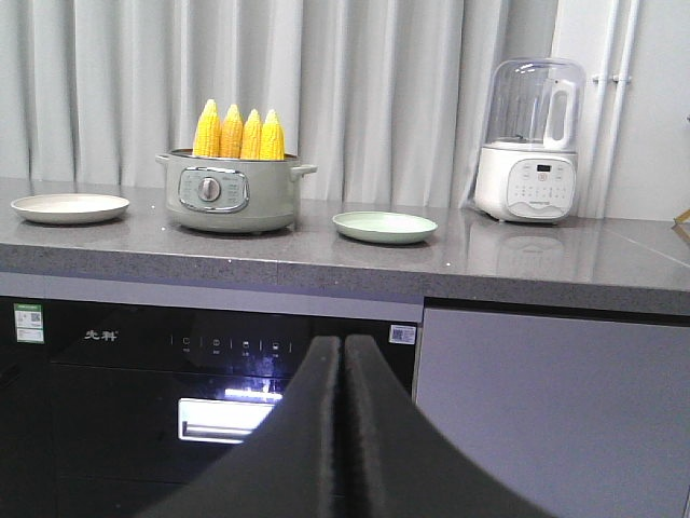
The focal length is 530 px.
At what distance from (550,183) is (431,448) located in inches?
47.17

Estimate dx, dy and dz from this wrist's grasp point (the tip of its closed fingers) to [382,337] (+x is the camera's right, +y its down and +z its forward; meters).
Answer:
(0.057, 0.118, 0.724)

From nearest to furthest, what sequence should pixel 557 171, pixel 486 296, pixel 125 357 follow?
pixel 486 296, pixel 125 357, pixel 557 171

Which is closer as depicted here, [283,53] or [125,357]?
[125,357]

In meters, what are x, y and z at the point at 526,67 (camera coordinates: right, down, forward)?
(0.401, -0.387, 1.205)

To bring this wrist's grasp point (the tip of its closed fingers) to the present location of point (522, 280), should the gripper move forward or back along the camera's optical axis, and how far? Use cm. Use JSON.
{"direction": "forward", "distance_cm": 67.8}

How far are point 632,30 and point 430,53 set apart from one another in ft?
1.55

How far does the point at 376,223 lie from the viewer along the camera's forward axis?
3.498ft

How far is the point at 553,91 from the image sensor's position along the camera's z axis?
46.87 inches

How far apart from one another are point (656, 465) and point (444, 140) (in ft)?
2.73

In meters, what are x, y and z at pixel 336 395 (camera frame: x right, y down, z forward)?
(-0.001, 0.027, 0.095)

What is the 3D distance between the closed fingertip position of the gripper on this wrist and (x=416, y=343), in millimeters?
744

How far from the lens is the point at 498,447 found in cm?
87.8

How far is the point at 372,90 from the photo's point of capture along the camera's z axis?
4.524ft

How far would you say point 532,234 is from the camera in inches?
44.47

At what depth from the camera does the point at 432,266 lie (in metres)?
0.83

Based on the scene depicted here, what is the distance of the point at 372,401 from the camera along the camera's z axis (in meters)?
0.09

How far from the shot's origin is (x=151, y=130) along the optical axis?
4.644 ft

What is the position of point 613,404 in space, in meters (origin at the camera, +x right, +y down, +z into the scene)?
(0.416, 0.251, 0.848)

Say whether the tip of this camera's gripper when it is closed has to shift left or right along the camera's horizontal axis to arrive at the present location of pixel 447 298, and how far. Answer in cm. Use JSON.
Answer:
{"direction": "right", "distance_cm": 15.5}

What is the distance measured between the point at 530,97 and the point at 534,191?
0.22 metres

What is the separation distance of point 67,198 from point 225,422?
0.55 metres

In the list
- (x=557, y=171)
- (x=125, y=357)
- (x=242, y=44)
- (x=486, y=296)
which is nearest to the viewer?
(x=486, y=296)

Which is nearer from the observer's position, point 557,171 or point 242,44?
point 557,171

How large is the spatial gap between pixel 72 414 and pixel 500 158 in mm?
979

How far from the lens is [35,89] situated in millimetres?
1414

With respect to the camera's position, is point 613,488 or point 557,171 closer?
point 613,488
